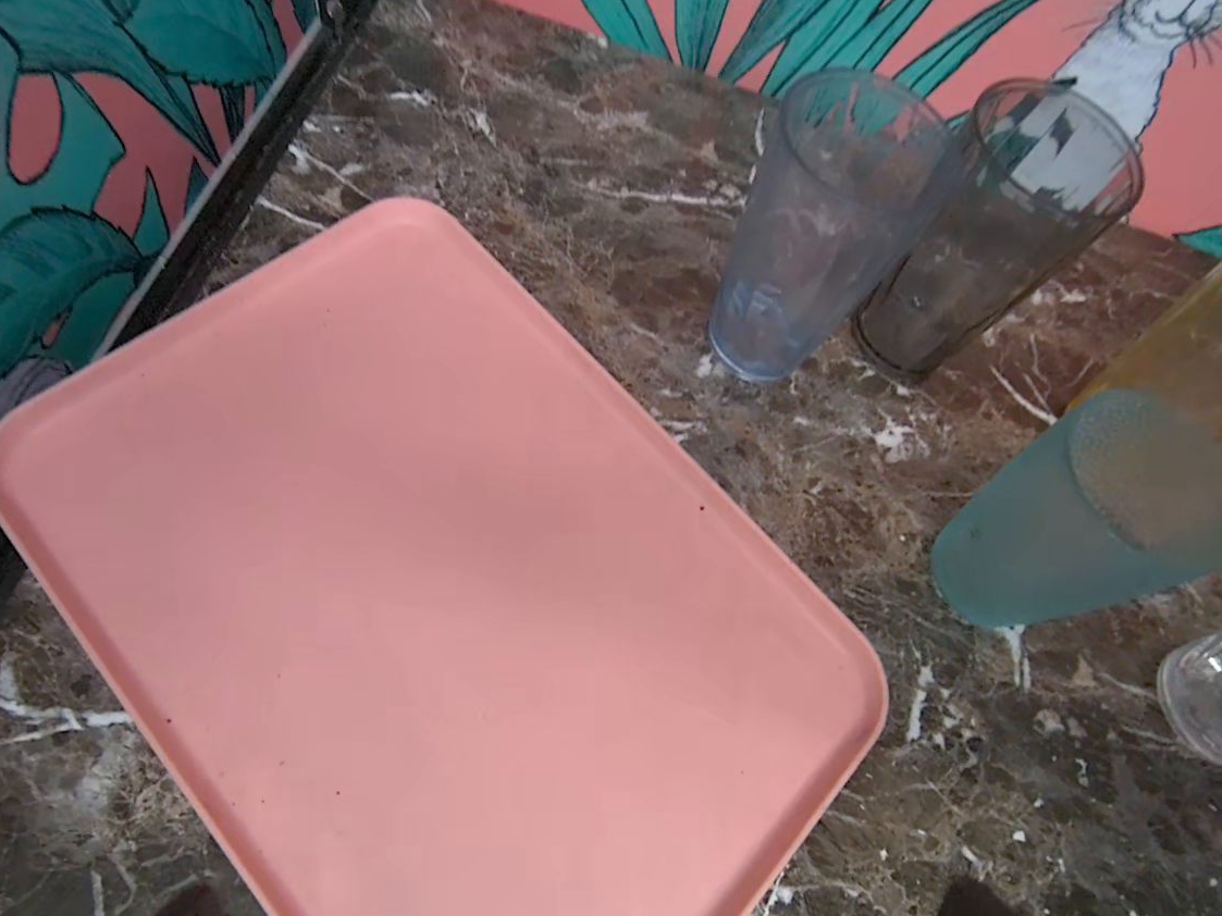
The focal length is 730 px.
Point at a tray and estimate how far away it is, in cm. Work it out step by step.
Pixel: (411, 571)
Edges: (216, 838), (718, 486)
Span in the image = √((718 - 216)² + (838 - 486)²) = 613 px
True span ≈ 28.1 cm
Distance = focal length × true span / span in the image = 730 × 28.1 / 613 = 33.5 cm
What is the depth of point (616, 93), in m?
0.516
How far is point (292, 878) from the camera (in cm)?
30.0
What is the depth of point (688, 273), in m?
0.461
